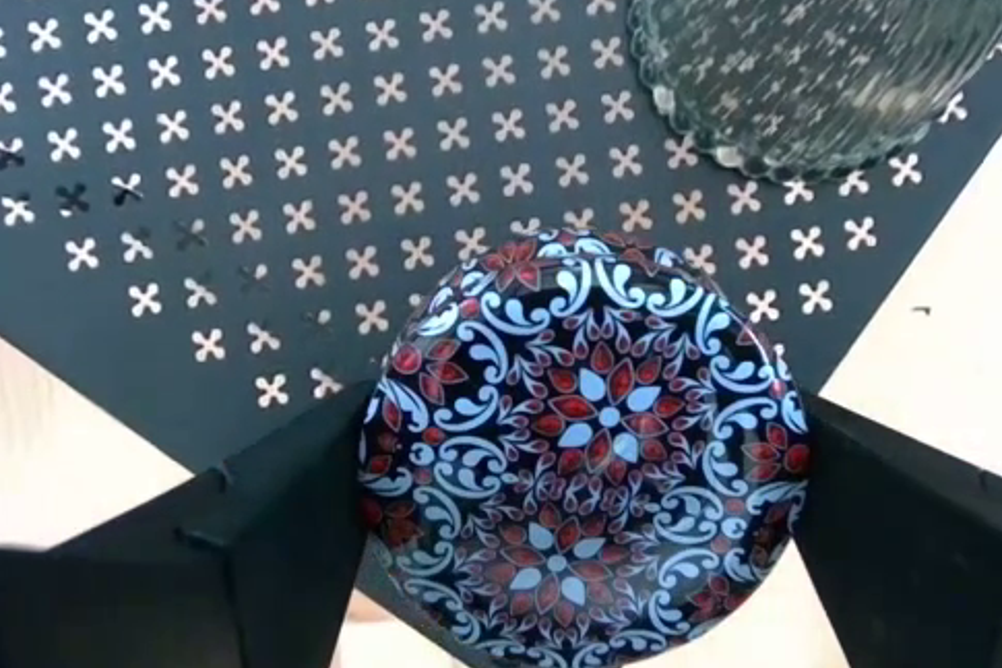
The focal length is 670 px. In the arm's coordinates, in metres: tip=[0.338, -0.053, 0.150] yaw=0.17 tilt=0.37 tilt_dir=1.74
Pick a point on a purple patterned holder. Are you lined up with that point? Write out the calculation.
Purple patterned holder: pixel (583, 451)
Spot straight below the gripper: (582, 417)
Offset right in the image ≈ -0.002 m
Offset up in the image ≈ -0.001 m
Image right, in the arm's axes = (cos(yaw), sin(yaw)) = (cos(0.17), sin(0.17)) = (0.986, 0.169)
Image up, in the arm's axes = (-sin(yaw), cos(yaw)) = (-0.169, 0.986)
Move = offset right * image right + offset up * image up = -0.002 * (0.986, 0.169) + (-0.001) * (-0.169, 0.986) = (-0.002, -0.001) m
Target = tip + move = (0.338, -0.053) + (-0.002, -0.001) = (0.336, -0.054) m
Distance to move = sqrt((-0.002)^2 + (-0.001)^2) = 0.002 m
Lined up (within 0.02 m)? 0.002 < 0.02, so yes
